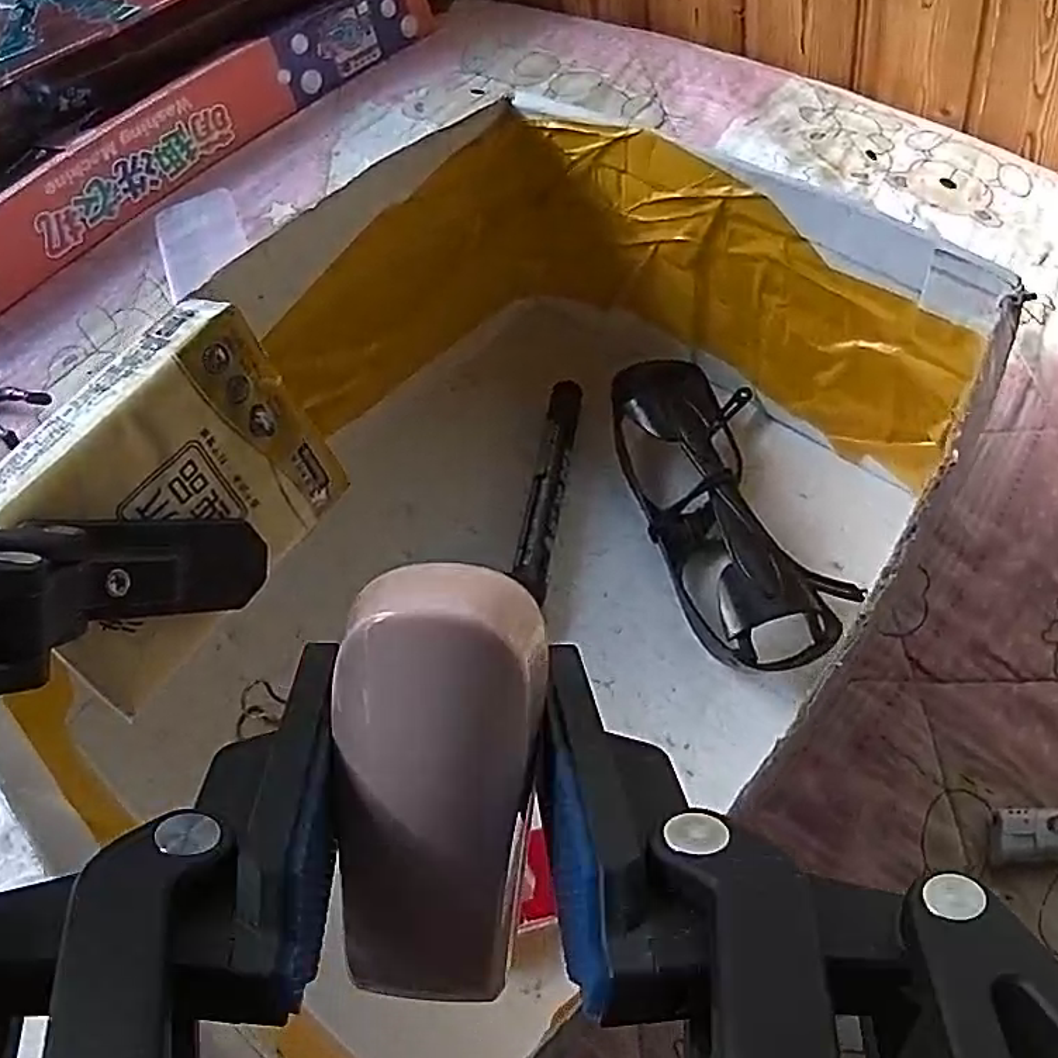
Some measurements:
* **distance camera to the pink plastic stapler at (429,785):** 3.7 in.
